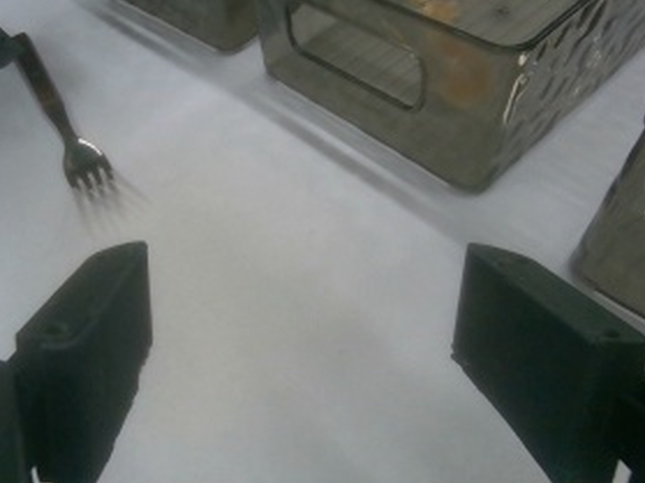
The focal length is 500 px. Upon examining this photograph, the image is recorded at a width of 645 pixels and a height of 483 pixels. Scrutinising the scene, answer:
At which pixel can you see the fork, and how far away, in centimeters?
(70, 151), 27.1 centimeters

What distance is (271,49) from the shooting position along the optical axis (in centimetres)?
27.9

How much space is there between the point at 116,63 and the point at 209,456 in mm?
263

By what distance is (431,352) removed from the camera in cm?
19.6

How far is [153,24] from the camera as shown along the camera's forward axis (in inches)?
13.55

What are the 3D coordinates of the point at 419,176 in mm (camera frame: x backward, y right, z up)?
(-247, 45, 31)

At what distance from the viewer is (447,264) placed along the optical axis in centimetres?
21.8

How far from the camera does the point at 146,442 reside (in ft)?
0.58

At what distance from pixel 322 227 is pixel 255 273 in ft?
0.12

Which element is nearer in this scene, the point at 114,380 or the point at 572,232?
the point at 114,380

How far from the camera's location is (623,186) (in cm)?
17.3

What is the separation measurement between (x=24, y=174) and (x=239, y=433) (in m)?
0.19

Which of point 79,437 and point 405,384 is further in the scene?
point 405,384

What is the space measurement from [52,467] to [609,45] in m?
0.27

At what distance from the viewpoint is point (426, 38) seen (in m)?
0.19

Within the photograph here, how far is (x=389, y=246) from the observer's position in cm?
22.5

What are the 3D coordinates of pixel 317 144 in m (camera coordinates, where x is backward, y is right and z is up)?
(-0.264, -0.003, 0.051)

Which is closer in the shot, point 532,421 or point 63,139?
point 532,421
